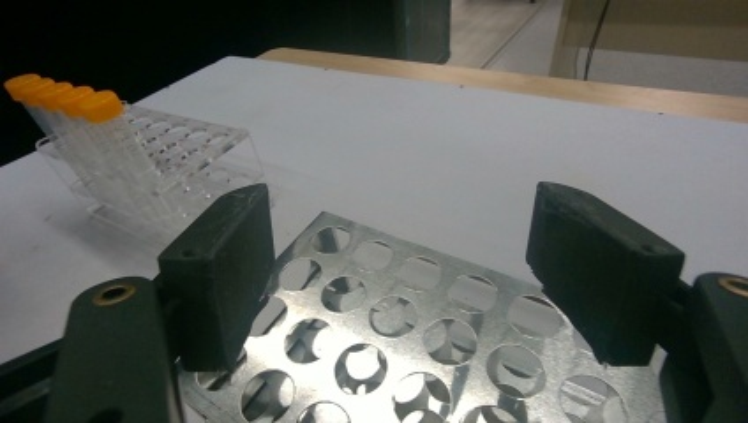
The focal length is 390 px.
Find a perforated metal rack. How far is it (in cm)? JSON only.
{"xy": [401, 335], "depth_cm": 14.2}
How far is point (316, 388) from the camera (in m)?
0.13
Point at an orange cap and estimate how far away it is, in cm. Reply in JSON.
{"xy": [103, 108], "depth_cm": 22.0}
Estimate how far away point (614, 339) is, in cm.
7.4
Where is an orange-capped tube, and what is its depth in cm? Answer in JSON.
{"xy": [20, 81], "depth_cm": 26.3}
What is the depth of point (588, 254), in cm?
7.9
